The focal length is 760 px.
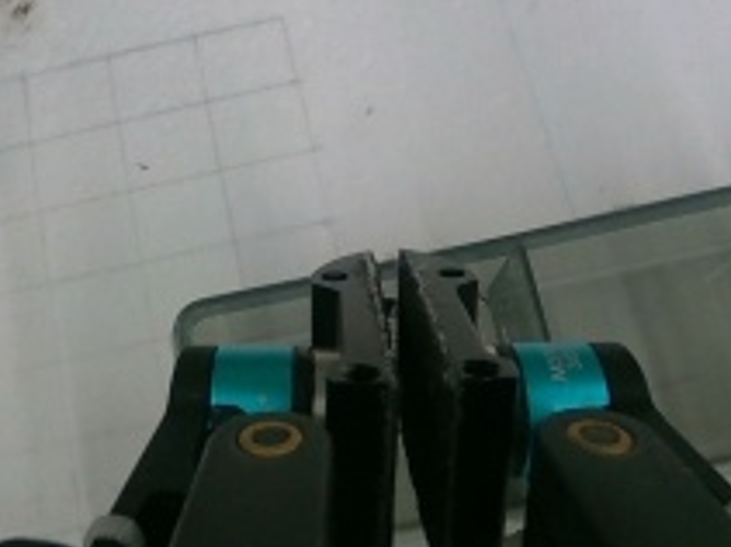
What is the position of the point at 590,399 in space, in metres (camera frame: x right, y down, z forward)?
(0.024, 0.013, 0.081)

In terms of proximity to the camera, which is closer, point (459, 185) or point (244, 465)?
point (244, 465)

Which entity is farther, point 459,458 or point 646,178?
point 646,178

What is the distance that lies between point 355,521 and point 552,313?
10.8 centimetres

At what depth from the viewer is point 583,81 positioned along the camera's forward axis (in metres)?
0.194

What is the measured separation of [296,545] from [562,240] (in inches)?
4.08

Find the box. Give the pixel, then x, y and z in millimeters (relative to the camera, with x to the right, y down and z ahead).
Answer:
(701,309), at (76, 8, 177)

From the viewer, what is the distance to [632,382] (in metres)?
0.083

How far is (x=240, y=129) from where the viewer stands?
7.54 inches

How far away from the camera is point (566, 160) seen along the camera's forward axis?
188 millimetres

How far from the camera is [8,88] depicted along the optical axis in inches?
7.72

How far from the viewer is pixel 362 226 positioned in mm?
184

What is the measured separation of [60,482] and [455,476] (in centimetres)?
12.1

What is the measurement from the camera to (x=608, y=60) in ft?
0.641

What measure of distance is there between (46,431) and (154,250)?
1.96 inches

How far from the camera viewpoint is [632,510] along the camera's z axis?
0.061 metres

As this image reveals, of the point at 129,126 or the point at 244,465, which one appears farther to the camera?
the point at 129,126

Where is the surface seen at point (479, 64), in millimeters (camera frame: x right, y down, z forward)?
(29, -53, 196)
